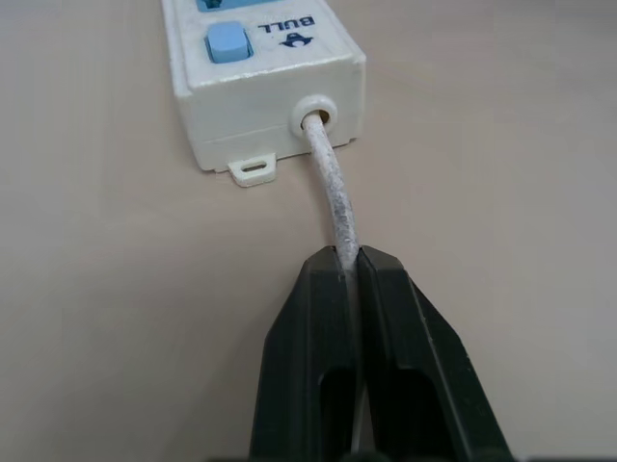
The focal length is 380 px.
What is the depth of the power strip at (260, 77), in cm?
11.2
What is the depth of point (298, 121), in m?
0.12
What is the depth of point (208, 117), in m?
0.11
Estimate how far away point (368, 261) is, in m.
0.08
